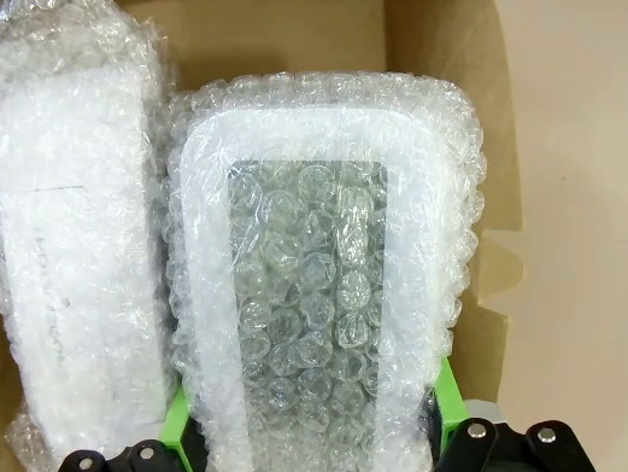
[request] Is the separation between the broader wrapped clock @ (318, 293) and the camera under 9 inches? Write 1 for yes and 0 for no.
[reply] 1
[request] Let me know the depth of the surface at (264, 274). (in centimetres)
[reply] 10.4 centimetres
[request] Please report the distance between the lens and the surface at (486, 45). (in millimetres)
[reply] 121 millimetres
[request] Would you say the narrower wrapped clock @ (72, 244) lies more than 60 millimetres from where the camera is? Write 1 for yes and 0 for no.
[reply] 1
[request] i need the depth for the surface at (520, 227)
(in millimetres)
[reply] 131 millimetres
